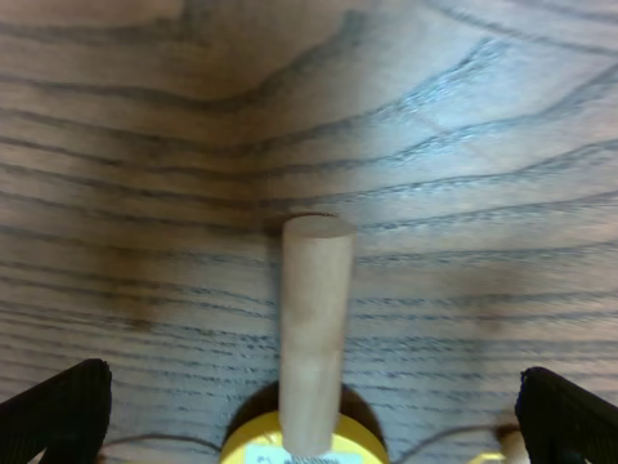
the surface at 616,65 to the surface at 30,25 straight line (millimeters) ... 130
depth reading for the surface at 395,148 (millimeters) ... 97
lens-to-surface at 616,65 distance (millimeters) ... 91
distance from camera to the surface at 595,438 (millimeters) ... 69
distance camera to the surface at 357,183 (millimeters) ... 99
